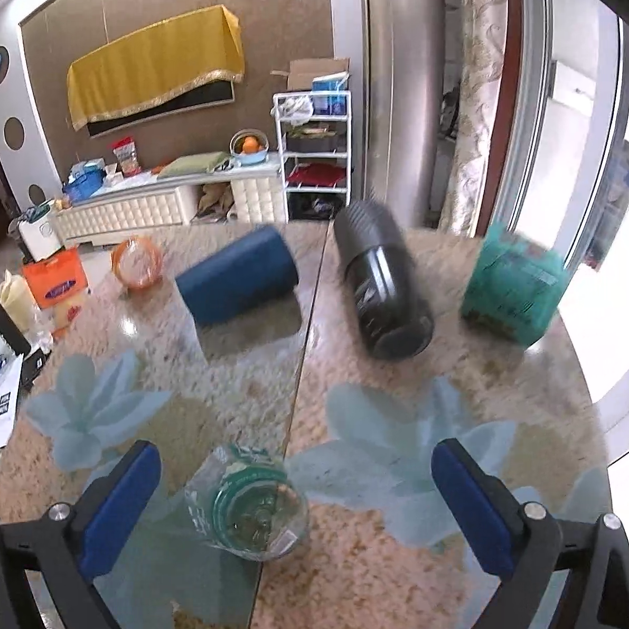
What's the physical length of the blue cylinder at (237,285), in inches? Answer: I'd say 4.6 in.
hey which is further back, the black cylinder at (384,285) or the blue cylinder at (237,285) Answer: The blue cylinder is deeper.
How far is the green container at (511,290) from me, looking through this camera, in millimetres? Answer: Somewhere near 245 mm.
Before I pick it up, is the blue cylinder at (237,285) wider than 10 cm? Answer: no
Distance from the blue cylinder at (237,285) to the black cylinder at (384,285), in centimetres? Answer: It comes to 14.2 cm.
